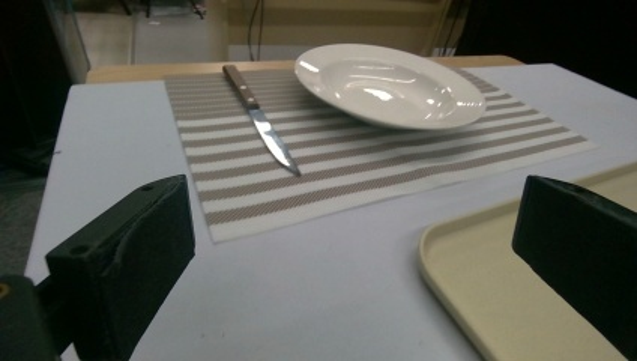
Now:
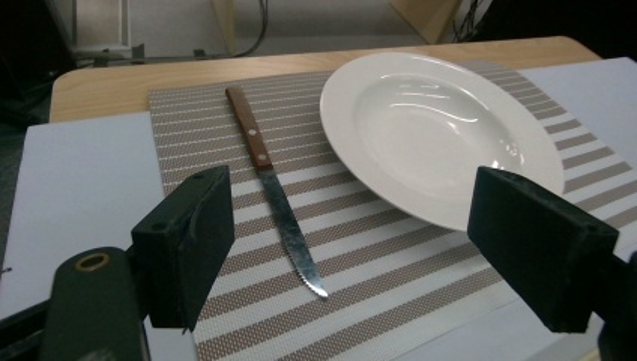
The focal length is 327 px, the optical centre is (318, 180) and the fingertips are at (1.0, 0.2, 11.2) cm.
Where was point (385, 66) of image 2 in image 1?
[347, 52]
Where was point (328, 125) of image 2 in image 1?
[303, 78]
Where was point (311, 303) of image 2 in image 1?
[288, 177]
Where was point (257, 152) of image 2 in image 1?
[246, 97]
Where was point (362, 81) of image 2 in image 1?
[329, 59]
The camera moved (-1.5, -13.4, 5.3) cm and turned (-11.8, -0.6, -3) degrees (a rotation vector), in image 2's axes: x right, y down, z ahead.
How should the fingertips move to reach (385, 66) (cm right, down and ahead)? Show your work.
In image 1: (347, 52)
Lens distortion: small
Without the rotation = (347, 52) rotated by (11.8, 0.6, 3) degrees = (363, -32)
Disparity in y = -32 - 66 = -98 px
Pixels from centre = -32 - 180 = -212 px
Depth = (focal length * move down - pixels from centre * move ahead) / disparity = (327 * (-13.4) - (-212) * 5.3) / (-98) = (-4381.8 - (-1123.6)) / (-98) = -3258.2 / (-98) = 33.2 cm
Right of the camera = (x - centre x) * depth / focal length = (385 - 318) * 33.2 / 327 = 6.8 cm
Down from the camera = (y - centre y) * depth / focal length = (66 - 180) * 33.2 / 327 = -11.6 cm
From the fingertips = (right, down, depth) - fingertips = (6.8, -11.6, 33.2) - (1.0, 0.2, 11.2) = (5.8, -11.8, 22.0) cm
Between the fingers? no
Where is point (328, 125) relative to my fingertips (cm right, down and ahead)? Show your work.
In image 1: (303, 78)
Lens distortion: small
Without the rotation = (303, 78) rotated by (11.8, 0.6, 3) degrees = (313, -3)
Disparity in y = -3 - 125 = -128 px
Pixels from centre = -3 - 180 = -183 px
Depth = (focal length * move down - pixels from centre * move ahead) / disparity = (327 * (-13.4) - (-183) * 5.3) / (-128) = (-4381.8 - (-969.9)) / (-128) = -3411.9 / (-128) = 26.7 cm
Right of the camera = (x - centre x) * depth / focal length = (328 - 318) * 26.7 / 327 = 0.8 cm
Down from the camera = (y - centre y) * depth / focal length = (125 - 180) * 26.7 / 327 = -4.5 cm
From the fingertips = (right, down, depth) - fingertips = (0.8, -4.5, 26.7) - (1.0, 0.2, 11.2) = (-0.2, -4.7, 15.5) cm
Between the fingers? no
